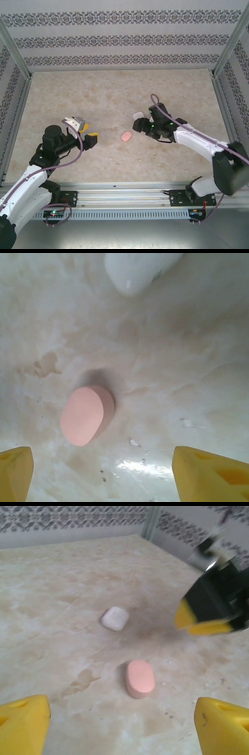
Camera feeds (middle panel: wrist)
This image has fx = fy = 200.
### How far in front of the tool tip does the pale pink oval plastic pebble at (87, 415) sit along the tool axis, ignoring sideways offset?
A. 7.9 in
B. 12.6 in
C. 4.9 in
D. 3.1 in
D. 3.1 in

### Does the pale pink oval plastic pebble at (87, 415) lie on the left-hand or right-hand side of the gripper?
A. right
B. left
B. left

